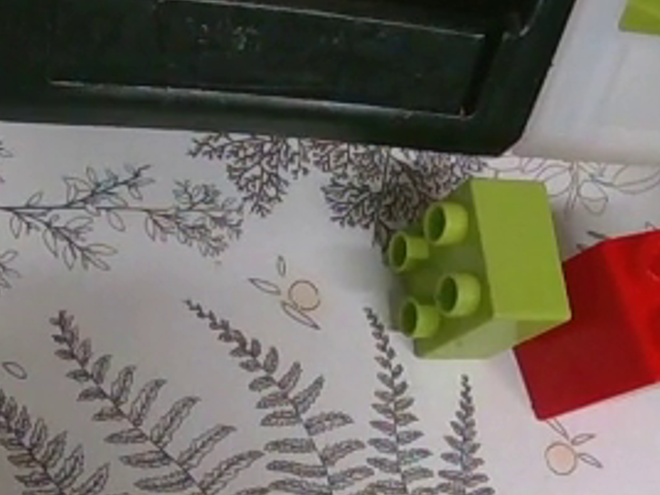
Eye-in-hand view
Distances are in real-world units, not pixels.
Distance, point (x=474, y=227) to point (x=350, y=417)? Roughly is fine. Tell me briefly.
Looks like 2 inches.
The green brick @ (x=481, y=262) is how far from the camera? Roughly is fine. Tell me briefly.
Somewhere near 8 inches.
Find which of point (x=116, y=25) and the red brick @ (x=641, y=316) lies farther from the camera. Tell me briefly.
The red brick @ (x=641, y=316) is farther.
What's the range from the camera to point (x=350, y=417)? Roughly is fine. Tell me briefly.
Somewhere near 8 inches.
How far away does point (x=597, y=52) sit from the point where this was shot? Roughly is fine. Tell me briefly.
I'd estimate 9 inches.
